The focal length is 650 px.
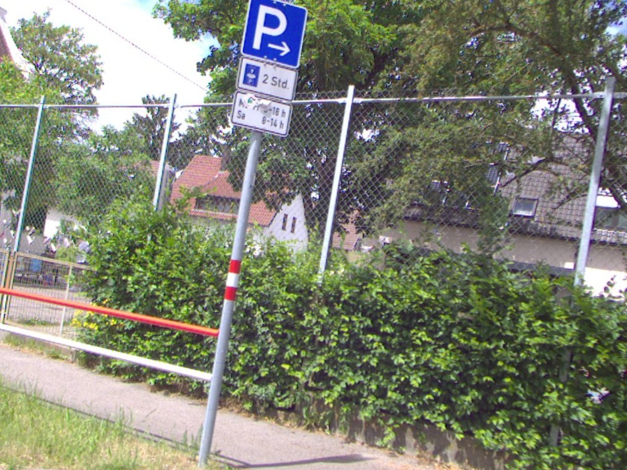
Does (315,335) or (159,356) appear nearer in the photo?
(315,335)

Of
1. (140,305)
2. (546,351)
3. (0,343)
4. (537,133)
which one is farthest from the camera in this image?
(0,343)

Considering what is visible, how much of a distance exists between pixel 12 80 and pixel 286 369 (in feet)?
56.7

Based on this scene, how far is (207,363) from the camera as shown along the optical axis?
678 centimetres

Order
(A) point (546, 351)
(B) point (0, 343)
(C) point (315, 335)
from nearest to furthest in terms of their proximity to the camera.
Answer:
1. (A) point (546, 351)
2. (C) point (315, 335)
3. (B) point (0, 343)

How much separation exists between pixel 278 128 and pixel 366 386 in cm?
264

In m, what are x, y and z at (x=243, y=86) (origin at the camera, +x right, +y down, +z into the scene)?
(-0.49, -0.98, 4.49)

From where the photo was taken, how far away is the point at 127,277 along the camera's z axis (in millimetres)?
7029

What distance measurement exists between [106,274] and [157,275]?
824 mm

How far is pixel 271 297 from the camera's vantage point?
6546 mm

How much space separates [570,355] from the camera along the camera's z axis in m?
5.33

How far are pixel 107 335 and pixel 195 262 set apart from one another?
56.4 inches

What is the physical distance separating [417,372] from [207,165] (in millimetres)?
49734

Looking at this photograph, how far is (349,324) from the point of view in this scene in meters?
6.15

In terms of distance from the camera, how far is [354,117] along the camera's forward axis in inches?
259

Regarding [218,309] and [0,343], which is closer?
[218,309]

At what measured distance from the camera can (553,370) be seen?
211 inches

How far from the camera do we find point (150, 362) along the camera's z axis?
7.07 metres

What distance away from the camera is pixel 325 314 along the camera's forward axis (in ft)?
19.8

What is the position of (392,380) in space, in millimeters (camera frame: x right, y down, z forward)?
(702, 1277, 5915)

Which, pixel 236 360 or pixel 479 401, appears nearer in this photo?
pixel 479 401

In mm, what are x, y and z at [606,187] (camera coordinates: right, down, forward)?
(2403, -367, 5569)

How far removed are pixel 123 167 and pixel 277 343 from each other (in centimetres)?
2061
